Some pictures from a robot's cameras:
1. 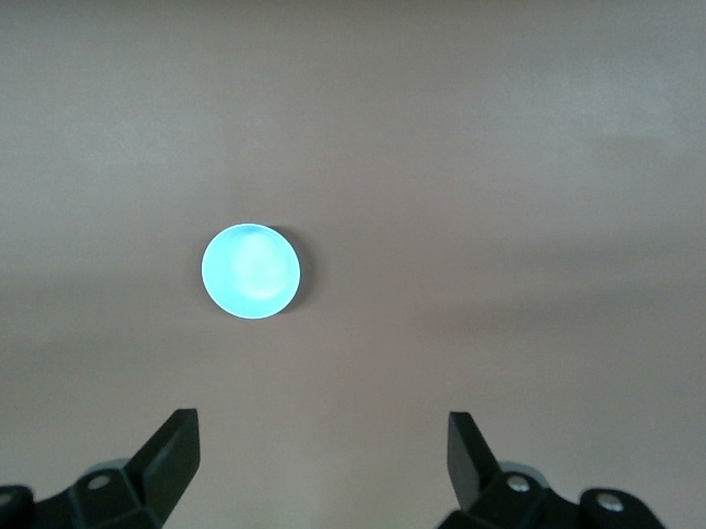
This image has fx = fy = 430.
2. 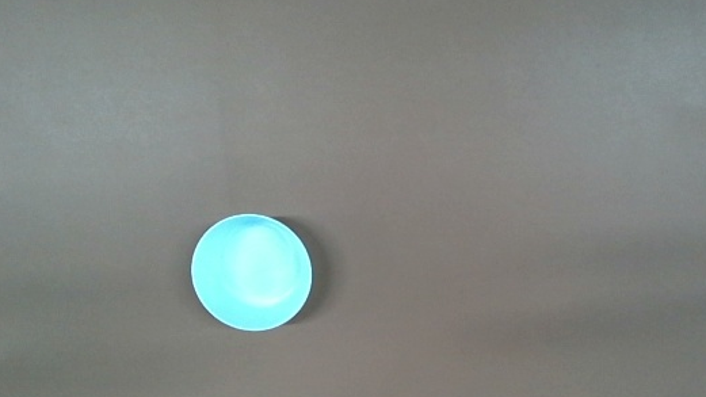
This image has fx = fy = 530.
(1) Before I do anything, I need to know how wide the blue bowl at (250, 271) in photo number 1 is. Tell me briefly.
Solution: Probably around 0.123 meters.
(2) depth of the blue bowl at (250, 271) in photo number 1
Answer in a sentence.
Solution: That's 0.562 meters.
